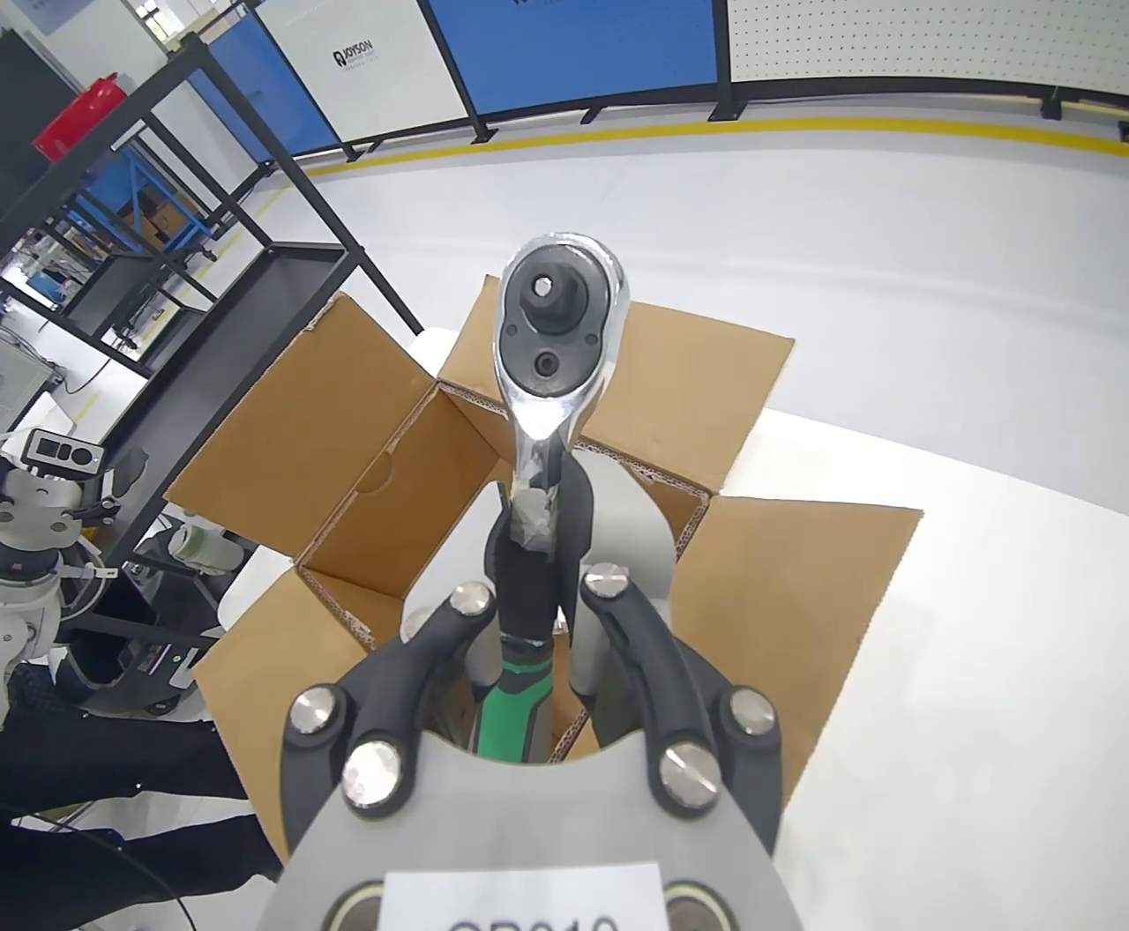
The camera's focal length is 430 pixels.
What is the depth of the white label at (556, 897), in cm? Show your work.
Actual size ~ 3.2 cm
Endpoints: (383, 897), (663, 897)
Size in pixels = 663 - 383 = 280 px
Distance = focal length * actual size / size in pixels = 430 * 3.2 / 280 = 4.9 cm
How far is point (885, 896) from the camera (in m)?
0.278
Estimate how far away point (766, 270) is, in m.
1.375
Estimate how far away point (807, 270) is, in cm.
132.3
